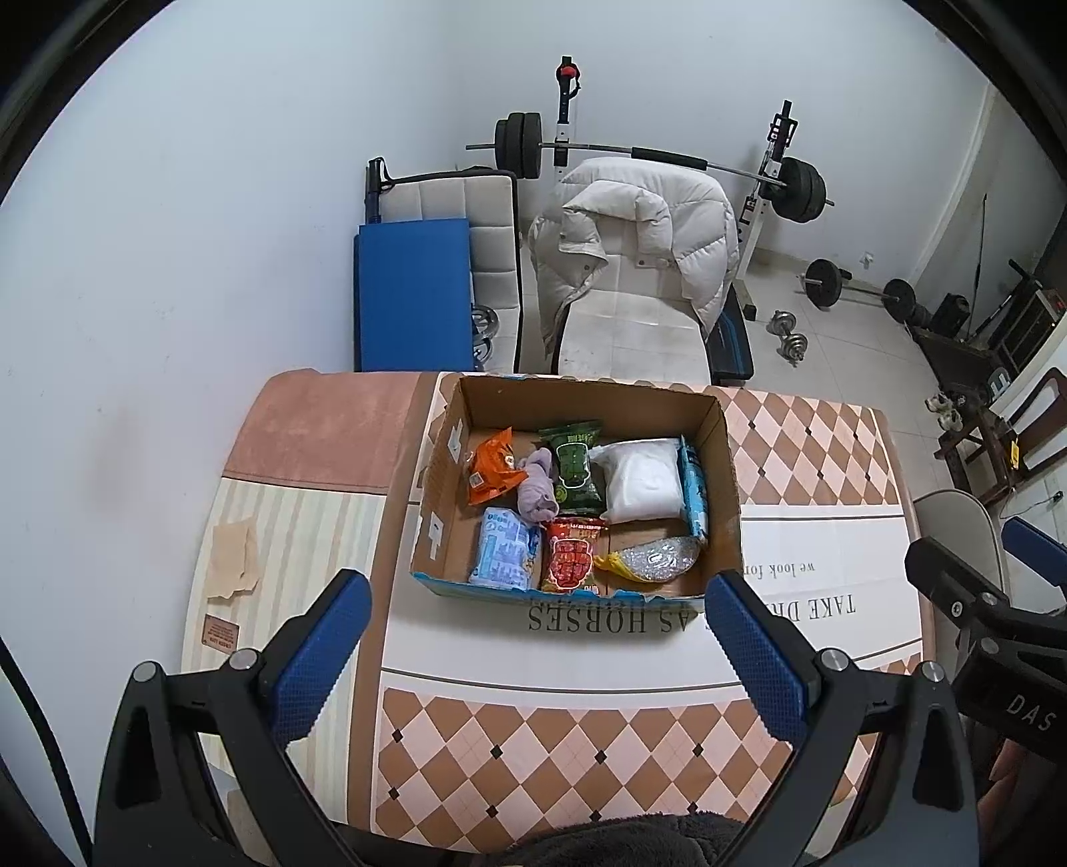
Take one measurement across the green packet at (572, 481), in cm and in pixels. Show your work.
Actual size: about 12.2 cm
Edge pixels: (569, 423), (574, 514)
Size in pixels = sqrt((574 - 569)^2 + (514 - 423)^2) = 91 px
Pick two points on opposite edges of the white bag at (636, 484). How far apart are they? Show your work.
Actual size: about 10.1 cm
Edge pixels: (632, 440), (640, 519)
Size in pixels = sqrt((640 - 632)^2 + (519 - 440)^2) = 79 px
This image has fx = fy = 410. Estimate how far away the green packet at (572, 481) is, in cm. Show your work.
Depth = focal length * actual size / size in pixels = 410 * 12.2 / 91 = 55.0 cm
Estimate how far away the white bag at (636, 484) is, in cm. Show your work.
Depth = focal length * actual size / size in pixels = 410 * 10.1 / 79 = 52.4 cm
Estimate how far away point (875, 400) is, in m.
1.568
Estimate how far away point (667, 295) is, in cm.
116.7
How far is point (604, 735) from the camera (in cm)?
38.8
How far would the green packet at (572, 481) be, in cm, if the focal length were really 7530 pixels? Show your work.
Depth = focal length * actual size / size in pixels = 7530 * 12.2 / 91 = 1009.5 cm
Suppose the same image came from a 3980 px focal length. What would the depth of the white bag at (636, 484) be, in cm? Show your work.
Depth = focal length * actual size / size in pixels = 3980 * 10.1 / 79 = 508.8 cm
